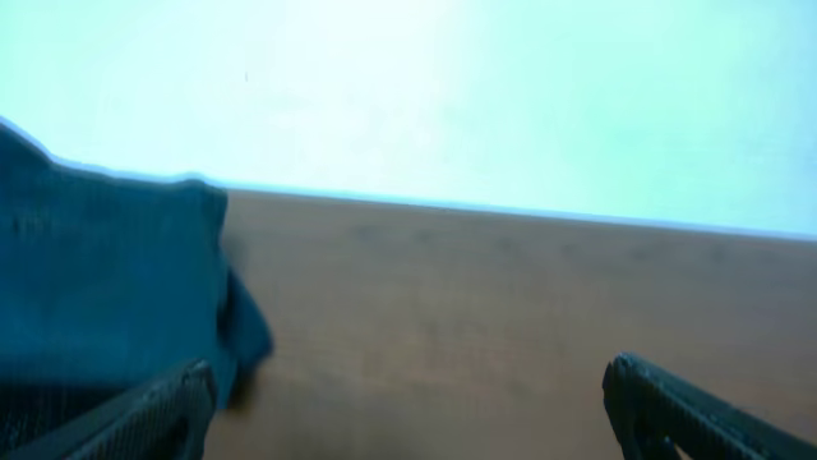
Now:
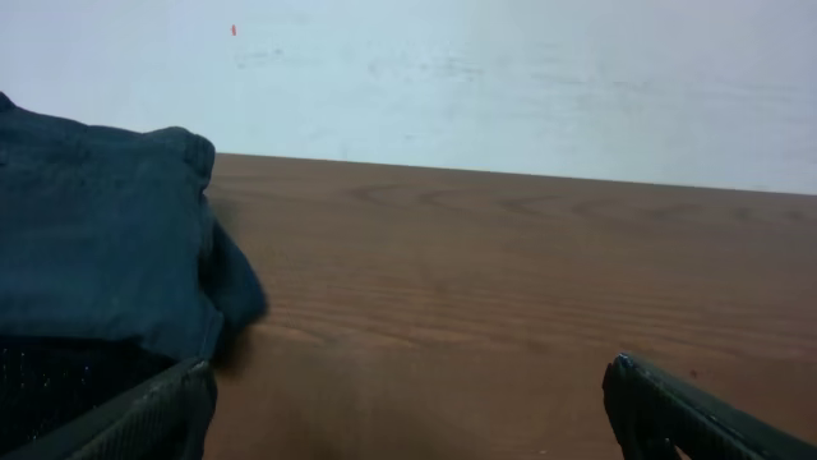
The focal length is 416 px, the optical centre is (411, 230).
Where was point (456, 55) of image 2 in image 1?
[452, 105]
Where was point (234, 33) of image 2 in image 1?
[245, 82]
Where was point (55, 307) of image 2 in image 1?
[93, 358]
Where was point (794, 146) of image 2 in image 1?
[768, 191]
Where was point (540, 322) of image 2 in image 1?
[525, 364]
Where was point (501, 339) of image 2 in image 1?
[487, 380]
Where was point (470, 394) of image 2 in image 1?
[457, 434]
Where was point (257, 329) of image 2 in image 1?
[264, 371]
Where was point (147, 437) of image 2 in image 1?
on the gripper
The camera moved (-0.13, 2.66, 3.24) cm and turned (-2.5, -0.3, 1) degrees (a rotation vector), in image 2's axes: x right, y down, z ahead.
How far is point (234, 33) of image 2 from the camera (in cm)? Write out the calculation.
Match in image 1: (245, 82)
Lens distortion: small
Corrected for the turn = (245, 82) rotated by (2.5, 0.3, -1) degrees = (242, 65)
Disparity in y = 65 − 33 = 32 px
Pixels from centre = 65 − 230 = -165 px
Depth = (focal length × move down − pixels from centre × move ahead) / disparity = (416 × 2.66 − (-165) × 3.24) / 32 = (1106.56 − (-534.6)) / 32 = 1641.16 / 32 = 51.3 cm
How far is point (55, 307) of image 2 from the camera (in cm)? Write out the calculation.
Match in image 1: (93, 358)
Lens distortion: small
Corrected for the turn = (93, 358) rotated by (2.5, 0.3, -1) degrees = (102, 343)
Disparity in x = 102 − 55 = 47 px
Pixels from centre = 102 − 411 = -309 px
Depth = (focal length × move right − pixels from centre × move ahead) / disparity = (416 × (-0.13) − (-309) × 3.24) / 47 = (-54.08 − (-1001.16)) / 47 = 947.08 / 47 = 20.2 cm
